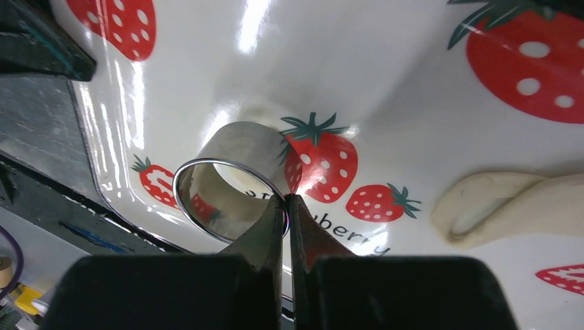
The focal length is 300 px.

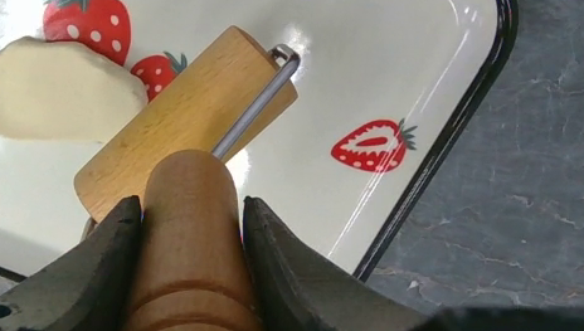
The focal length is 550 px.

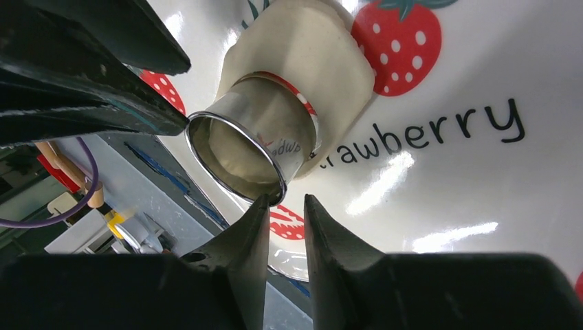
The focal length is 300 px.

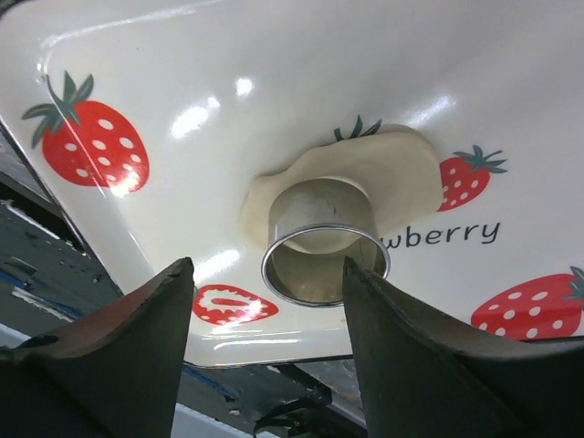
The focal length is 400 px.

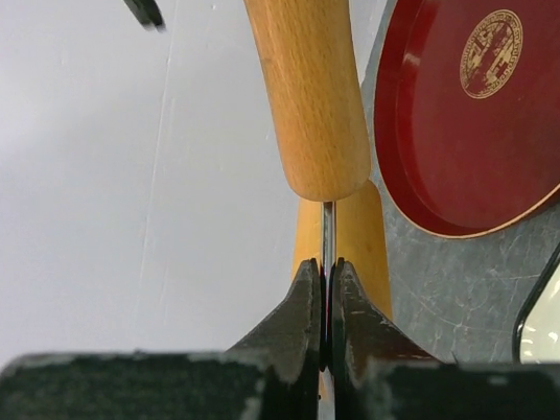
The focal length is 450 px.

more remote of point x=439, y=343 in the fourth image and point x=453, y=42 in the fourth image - point x=453, y=42 in the fourth image
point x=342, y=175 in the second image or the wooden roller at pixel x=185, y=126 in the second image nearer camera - the wooden roller at pixel x=185, y=126 in the second image
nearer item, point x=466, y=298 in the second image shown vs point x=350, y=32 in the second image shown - point x=350, y=32 in the second image shown
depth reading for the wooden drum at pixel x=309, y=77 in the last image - 118 mm
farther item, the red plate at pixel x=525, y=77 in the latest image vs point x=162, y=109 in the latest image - point x=162, y=109 in the latest image
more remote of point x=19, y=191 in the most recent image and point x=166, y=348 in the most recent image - point x=166, y=348 in the most recent image
